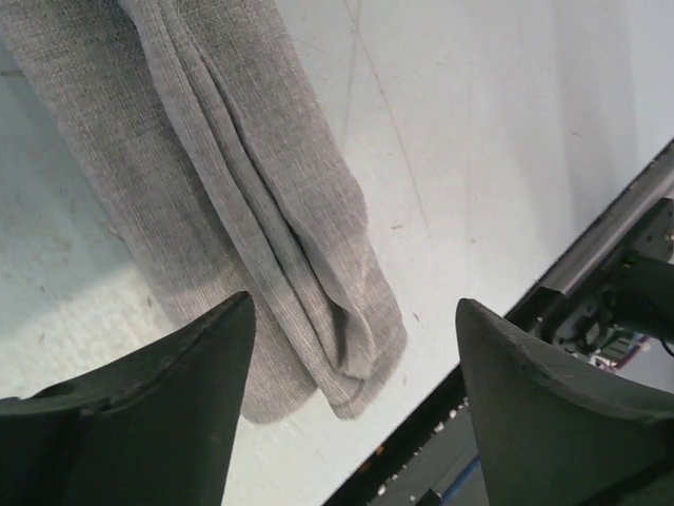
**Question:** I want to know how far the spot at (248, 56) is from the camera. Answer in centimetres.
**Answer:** 16.9 centimetres

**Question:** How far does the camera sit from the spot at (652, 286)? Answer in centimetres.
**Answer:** 34.3 centimetres

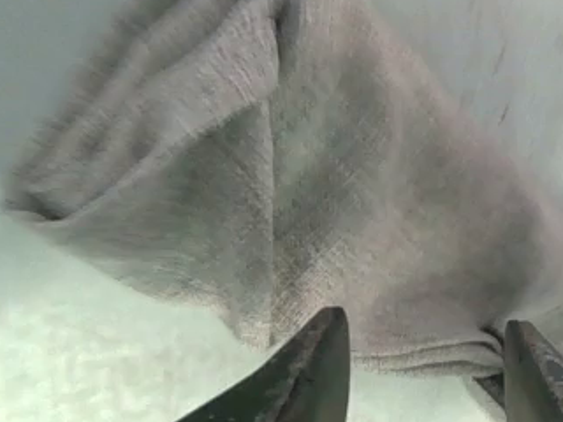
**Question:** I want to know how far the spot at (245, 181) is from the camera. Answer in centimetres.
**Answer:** 18.3 centimetres

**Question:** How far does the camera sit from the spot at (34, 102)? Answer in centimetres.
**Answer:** 15.5 centimetres

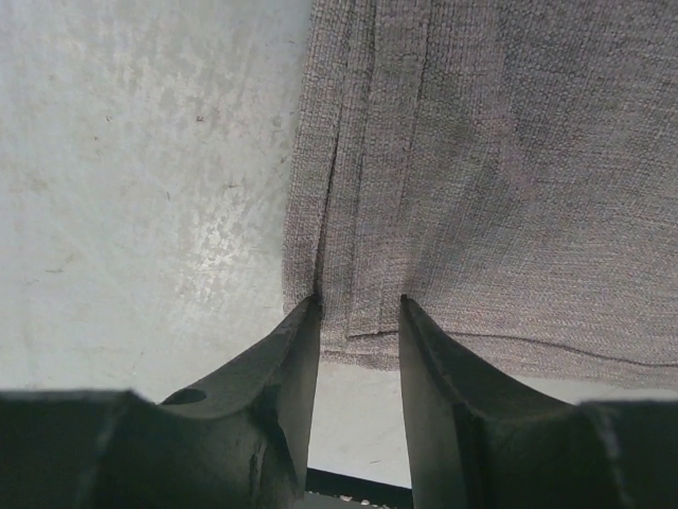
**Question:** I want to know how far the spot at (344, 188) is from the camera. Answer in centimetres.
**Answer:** 12.2 centimetres

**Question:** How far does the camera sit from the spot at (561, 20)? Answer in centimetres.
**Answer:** 9.0 centimetres

